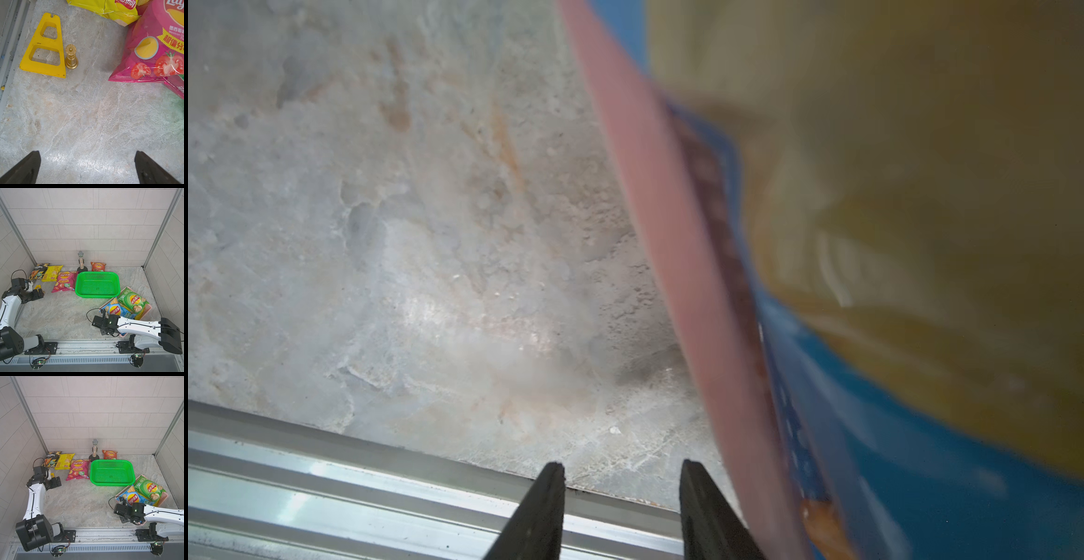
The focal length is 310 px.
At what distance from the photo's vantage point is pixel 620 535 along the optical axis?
16.1 centimetres

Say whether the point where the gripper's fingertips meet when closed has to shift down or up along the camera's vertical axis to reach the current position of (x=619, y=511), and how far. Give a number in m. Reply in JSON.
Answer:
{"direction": "down", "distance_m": 0.052}

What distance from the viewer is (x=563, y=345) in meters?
0.142

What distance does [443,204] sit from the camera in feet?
0.424

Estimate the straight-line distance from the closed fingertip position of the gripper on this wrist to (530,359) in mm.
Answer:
68

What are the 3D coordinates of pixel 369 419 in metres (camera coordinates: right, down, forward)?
(-0.117, 0.053, 0.146)

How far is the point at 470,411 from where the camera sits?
146 millimetres

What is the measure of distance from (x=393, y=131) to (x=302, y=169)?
4.0 cm

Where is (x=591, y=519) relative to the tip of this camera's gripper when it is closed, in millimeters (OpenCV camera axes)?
(-16, 55, 64)

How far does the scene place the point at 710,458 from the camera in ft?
0.511

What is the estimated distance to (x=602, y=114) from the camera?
0.125m

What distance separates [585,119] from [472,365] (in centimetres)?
11.0

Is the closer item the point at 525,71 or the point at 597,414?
the point at 525,71

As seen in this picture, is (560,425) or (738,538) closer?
(738,538)

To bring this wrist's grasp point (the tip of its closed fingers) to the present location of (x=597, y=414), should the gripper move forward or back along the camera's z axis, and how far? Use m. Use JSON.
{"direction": "forward", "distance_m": 0.054}

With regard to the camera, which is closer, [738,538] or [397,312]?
[738,538]

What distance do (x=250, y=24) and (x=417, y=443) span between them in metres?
0.166

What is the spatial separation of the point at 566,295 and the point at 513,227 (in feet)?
0.113

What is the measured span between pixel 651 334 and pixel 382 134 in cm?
13.3

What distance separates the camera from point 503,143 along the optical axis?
126mm

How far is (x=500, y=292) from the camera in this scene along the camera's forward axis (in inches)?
5.37

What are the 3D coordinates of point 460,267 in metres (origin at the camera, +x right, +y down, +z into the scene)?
(-0.069, -0.011, 0.134)

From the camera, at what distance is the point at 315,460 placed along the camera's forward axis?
0.148 metres

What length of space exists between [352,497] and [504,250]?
137mm

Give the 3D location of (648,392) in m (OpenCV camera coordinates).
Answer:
(0.012, 0.043, 0.148)
